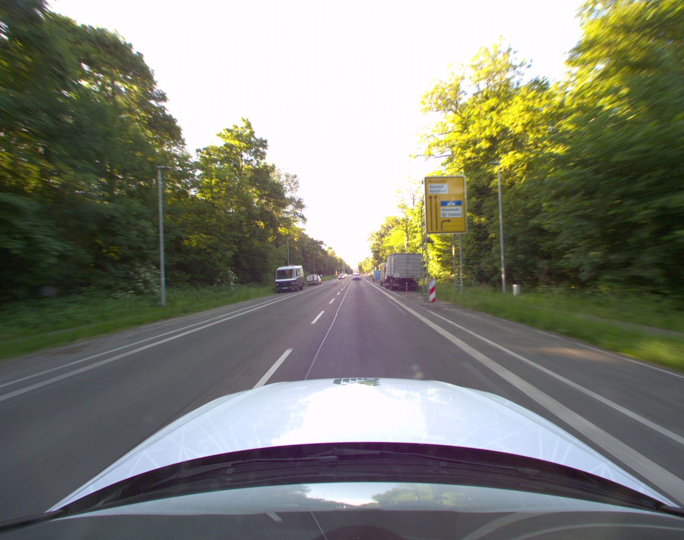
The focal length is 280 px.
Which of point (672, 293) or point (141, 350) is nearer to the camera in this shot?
point (141, 350)

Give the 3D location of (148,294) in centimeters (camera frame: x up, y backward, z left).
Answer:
(-151, -1783, 1191)

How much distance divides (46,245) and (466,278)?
97.4 ft

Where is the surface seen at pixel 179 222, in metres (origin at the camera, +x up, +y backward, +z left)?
(3.75, -22.99, 12.90)

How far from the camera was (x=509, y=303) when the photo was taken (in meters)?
10.4

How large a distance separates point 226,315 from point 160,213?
13572 mm

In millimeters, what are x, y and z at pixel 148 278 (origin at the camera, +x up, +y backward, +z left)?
(-535, -17984, 12016)

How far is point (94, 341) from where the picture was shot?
8.00 metres

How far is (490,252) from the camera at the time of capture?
2227 centimetres

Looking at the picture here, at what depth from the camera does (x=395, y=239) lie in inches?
3038

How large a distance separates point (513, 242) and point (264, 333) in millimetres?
17289

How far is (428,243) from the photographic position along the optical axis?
33.8m

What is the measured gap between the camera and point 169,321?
11399mm

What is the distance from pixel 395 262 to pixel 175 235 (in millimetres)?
16944

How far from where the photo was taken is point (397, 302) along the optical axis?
14496mm

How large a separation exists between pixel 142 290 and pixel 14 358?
1189cm

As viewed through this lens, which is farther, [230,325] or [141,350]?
[230,325]

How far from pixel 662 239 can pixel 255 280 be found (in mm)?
40900

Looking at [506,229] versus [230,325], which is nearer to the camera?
[230,325]

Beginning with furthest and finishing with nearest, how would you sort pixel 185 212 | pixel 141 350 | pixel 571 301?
1. pixel 185 212
2. pixel 571 301
3. pixel 141 350

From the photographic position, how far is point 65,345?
7.89 meters

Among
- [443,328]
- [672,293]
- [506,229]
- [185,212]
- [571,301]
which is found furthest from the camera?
[185,212]

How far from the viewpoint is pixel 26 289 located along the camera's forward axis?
13.0m
